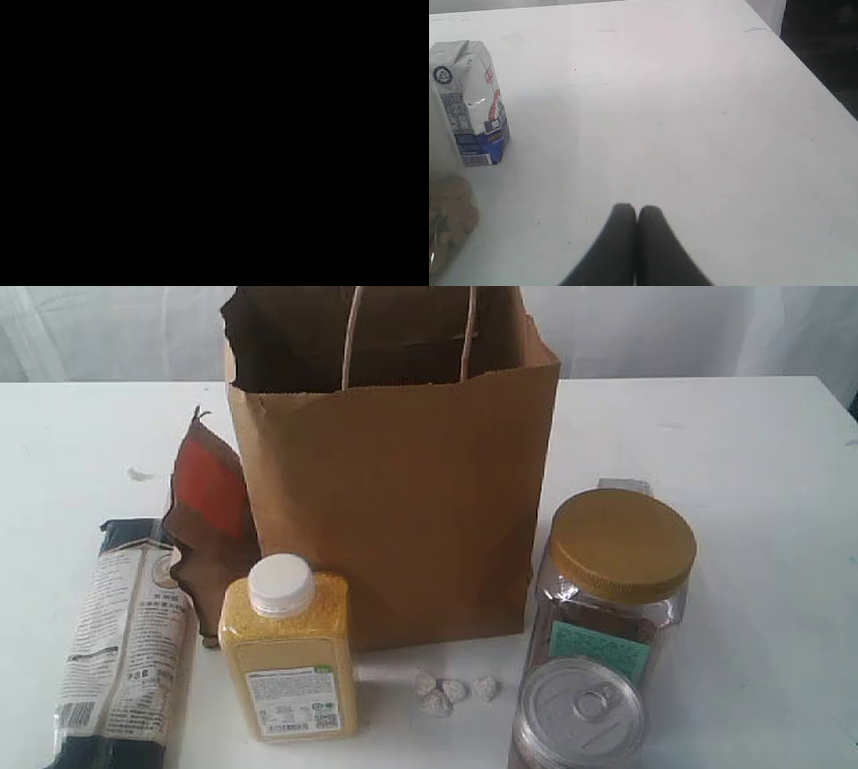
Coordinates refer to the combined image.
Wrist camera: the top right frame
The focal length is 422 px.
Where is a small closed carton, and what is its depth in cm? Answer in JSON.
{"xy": [468, 103], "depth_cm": 34.7}
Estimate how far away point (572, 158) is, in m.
0.385
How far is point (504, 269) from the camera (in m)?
0.295
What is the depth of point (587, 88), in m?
0.486
